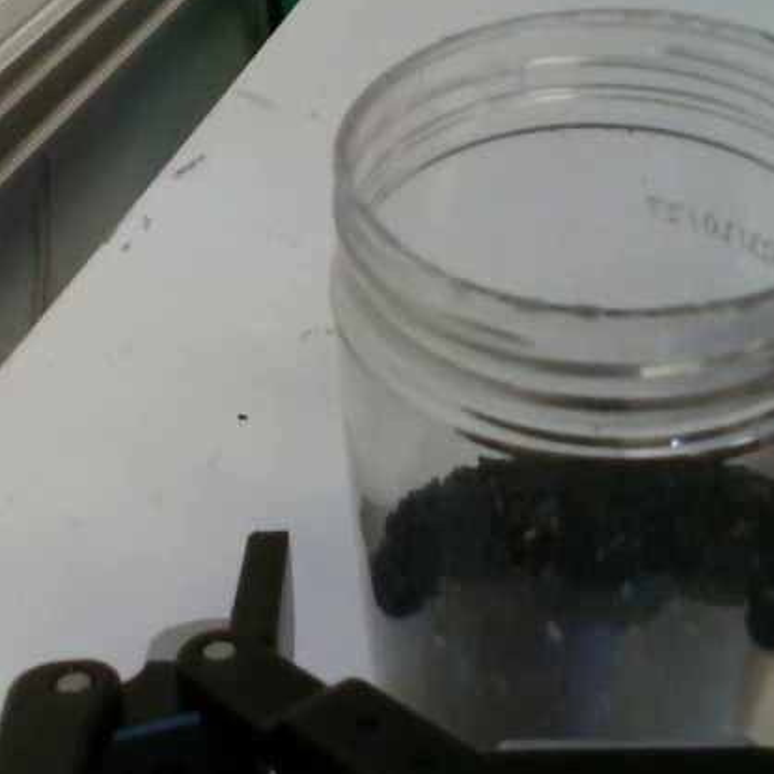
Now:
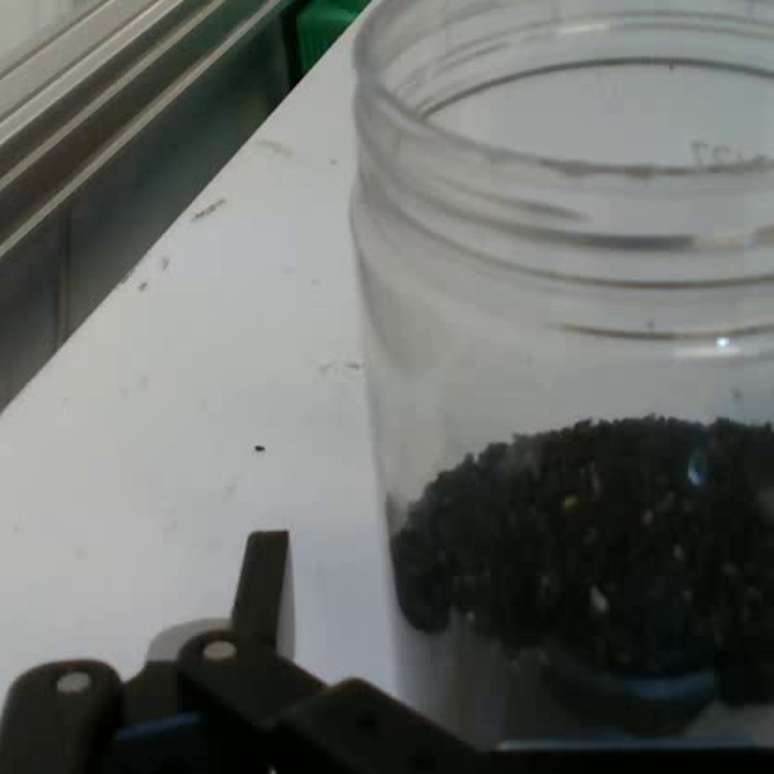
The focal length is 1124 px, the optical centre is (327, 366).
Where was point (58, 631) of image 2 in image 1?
[54, 601]
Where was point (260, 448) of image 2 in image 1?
[243, 416]
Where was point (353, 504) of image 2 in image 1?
[334, 475]
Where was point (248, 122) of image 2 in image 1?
[226, 47]
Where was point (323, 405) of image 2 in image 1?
[305, 374]
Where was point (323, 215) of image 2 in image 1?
[303, 173]
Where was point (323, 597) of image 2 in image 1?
[306, 568]
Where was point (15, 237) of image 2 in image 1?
out of view
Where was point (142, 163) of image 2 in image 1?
[120, 96]
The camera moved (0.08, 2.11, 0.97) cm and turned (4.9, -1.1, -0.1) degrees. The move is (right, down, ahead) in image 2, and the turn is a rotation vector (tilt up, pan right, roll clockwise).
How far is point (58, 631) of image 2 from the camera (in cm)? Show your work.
Match in image 1: (54, 601)
Lens distortion: small
Corrected for the turn = (54, 601) rotated by (-4.9, 1.1, 0.1) degrees = (71, 702)
Parallax in y = 702 − 631 = 71 px
Pixels from centre = 702 − 366 = 336 px
Depth = (focal length × move down − pixels from centre × move ahead) ÷ parallax = (1124 × 2.11 − 336 × 0.97) ÷ 71 = (2371.64 − 325.92) ÷ 71 = 2045.72 ÷ 71 = 28.8 cm
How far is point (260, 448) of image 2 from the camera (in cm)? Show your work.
Match in image 1: (243, 416)
Lens distortion: small
Corrected for the turn = (243, 416) rotated by (-4.9, 1.1, 0.1) degrees = (264, 513)
Parallax in y = 513 − 448 = 65 px
Pixels from centre = 513 − 366 = 147 px
Depth = (focal length × move down − pixels from centre × move ahead) ÷ parallax = (1124 × 2.11 − 147 × 0.97) ÷ 65 = (2371.64 − 142.59) ÷ 65 = 2229.05 ÷ 65 = 34.3 cm
